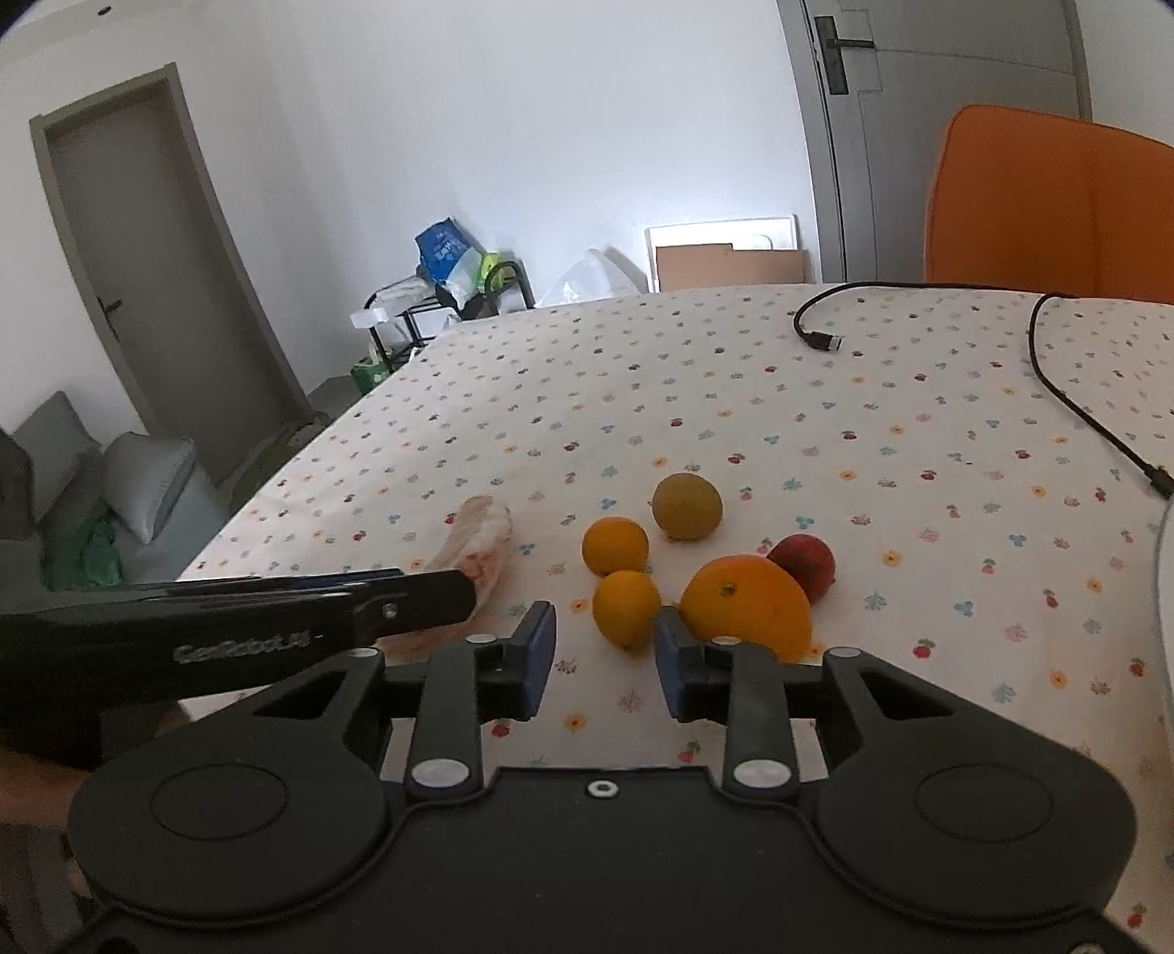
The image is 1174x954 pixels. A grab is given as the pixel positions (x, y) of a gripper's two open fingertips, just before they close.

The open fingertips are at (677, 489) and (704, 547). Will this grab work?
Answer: Yes

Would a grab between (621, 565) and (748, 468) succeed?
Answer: No

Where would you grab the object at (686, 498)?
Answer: [[646, 509], [737, 524]]

